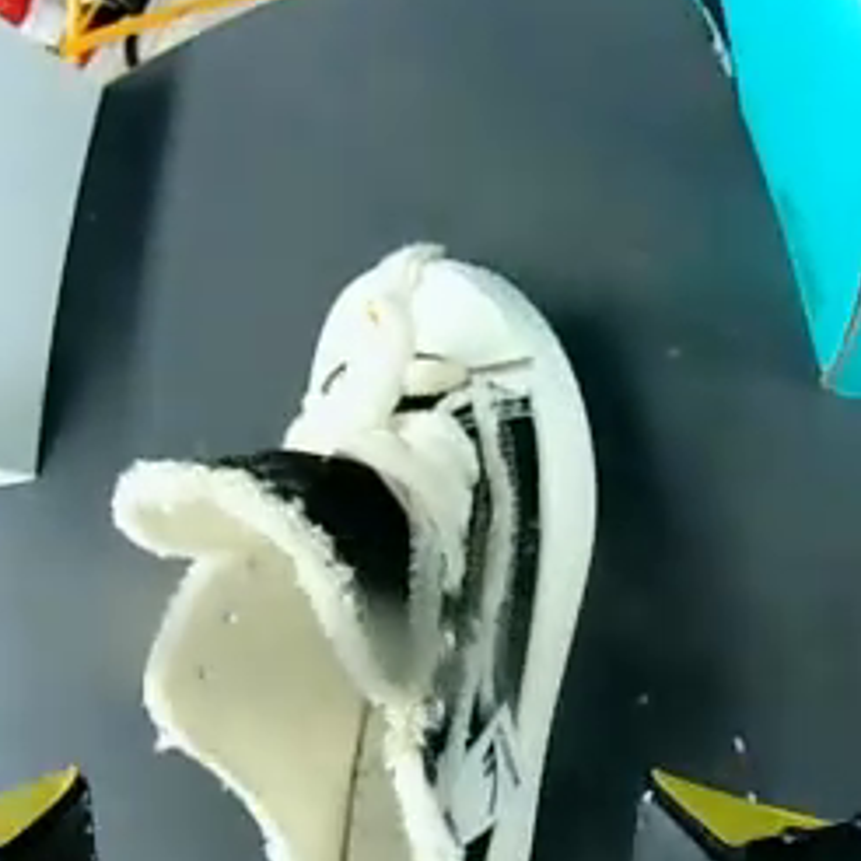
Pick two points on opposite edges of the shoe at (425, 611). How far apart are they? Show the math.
True span ≈ 14.9 cm
Opposite edges: (204, 761), (593, 499)
Apparent span = √((593 − 204)² + (761 − 499)²) = 469 px
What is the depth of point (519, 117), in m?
0.284
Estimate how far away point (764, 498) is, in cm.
22.4
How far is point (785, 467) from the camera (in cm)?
22.2
